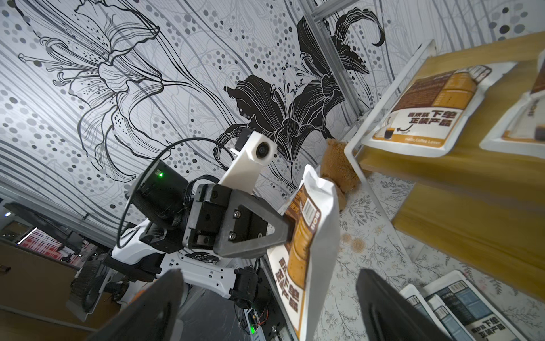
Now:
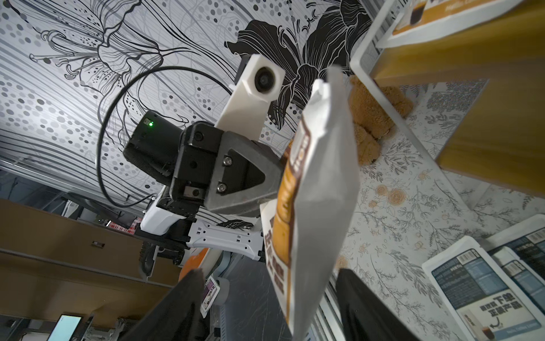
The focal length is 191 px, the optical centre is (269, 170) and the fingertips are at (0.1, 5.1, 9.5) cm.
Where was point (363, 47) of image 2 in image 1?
[354, 143]
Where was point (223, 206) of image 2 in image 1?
[235, 252]
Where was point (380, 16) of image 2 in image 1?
[367, 123]
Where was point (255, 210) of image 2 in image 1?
[261, 253]
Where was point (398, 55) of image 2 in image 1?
[375, 153]
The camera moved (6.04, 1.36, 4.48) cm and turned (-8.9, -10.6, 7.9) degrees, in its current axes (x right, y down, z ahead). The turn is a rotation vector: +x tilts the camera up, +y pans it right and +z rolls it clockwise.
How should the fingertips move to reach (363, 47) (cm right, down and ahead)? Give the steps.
Match in image 1: (354, 143)
Lens distortion: small, but non-square pixels can throw off triangulation
Depth ~ 16.9 cm
Right of the camera ~ 8.3 cm
Down from the camera ~ -10.2 cm
From the fingertips = (right, down, depth) - fingertips = (8.3, -10.2, 16.9) - (0.1, 5.1, 9.5) = (8.2, -15.3, 7.4) cm
Between the fingers? no
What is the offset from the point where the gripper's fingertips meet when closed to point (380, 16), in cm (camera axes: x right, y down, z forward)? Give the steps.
Match in image 1: (367, 123)
Lens distortion: small, but non-square pixels can throw off triangulation
Depth ~ 16.8 cm
Right of the camera ~ 9.8 cm
Down from the camera ~ -12.7 cm
From the fingertips = (right, down, depth) - fingertips = (9.8, -12.7, 16.8) - (0.1, 5.1, 9.5) = (9.7, -17.8, 7.3) cm
Between the fingers? no
